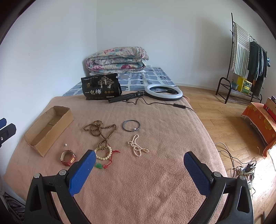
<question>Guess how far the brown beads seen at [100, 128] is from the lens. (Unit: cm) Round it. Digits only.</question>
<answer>39</answer>
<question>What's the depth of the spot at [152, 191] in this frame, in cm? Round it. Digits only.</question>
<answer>22</answer>
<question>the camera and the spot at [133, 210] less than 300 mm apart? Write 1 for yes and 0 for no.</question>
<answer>1</answer>
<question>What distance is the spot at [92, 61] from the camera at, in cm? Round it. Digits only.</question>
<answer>104</answer>
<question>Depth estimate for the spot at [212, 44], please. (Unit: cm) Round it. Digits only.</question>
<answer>116</answer>
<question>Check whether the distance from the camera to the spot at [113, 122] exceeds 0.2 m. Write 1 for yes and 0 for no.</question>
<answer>1</answer>
